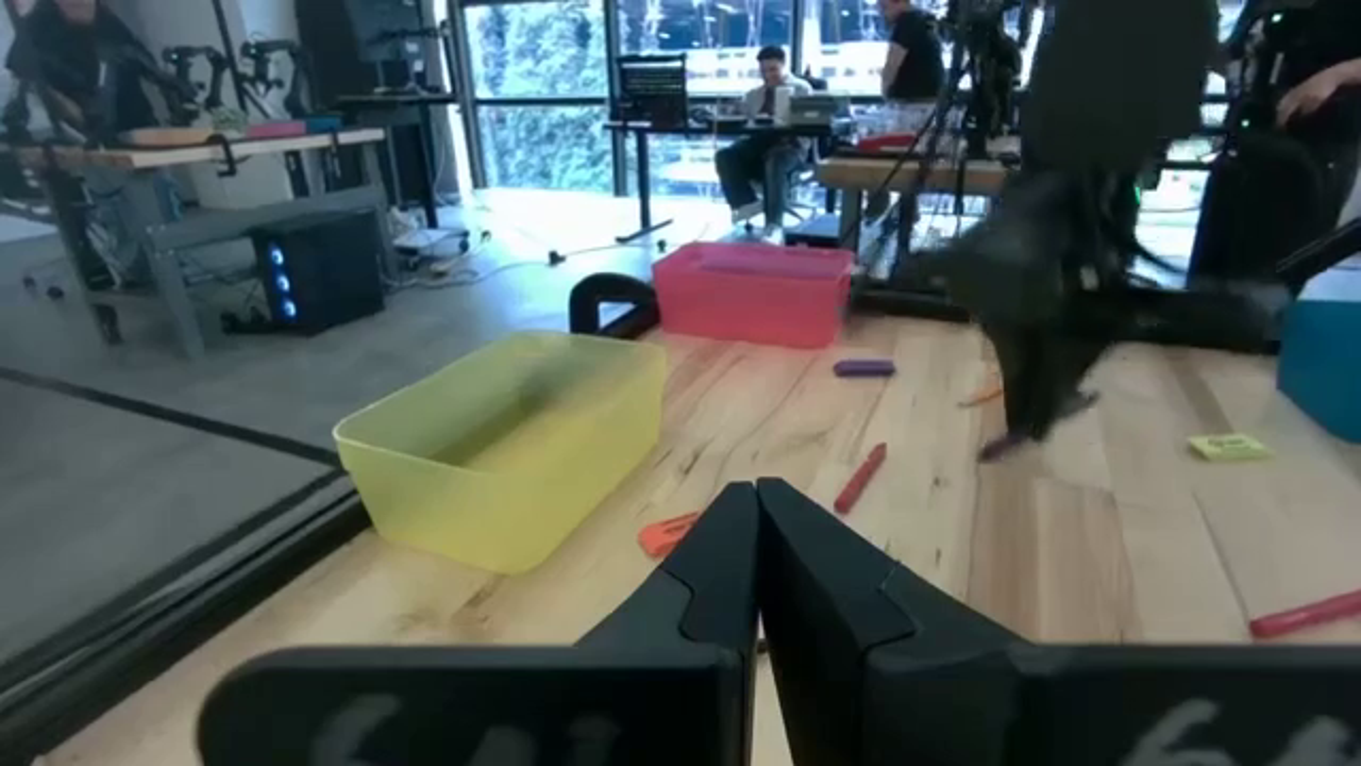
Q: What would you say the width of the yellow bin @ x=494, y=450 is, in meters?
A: 0.192 m
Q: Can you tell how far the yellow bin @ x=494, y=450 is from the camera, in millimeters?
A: 475 mm
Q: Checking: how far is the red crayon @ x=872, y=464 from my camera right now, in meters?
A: 0.451 m
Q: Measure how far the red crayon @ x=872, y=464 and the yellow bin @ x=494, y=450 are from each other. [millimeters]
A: 256 mm
